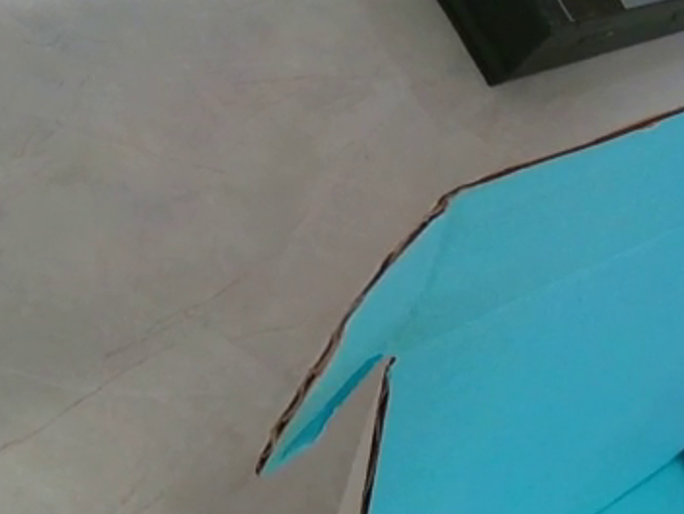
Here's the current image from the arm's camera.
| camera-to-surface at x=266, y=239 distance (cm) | 27.1 |
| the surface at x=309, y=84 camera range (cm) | 31.0 |
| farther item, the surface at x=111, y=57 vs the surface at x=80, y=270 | surface at x=111, y=57 |
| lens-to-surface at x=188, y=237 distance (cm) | 25.9 |
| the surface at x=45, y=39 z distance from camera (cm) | 26.8 |
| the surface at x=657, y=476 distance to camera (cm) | 26.7 |
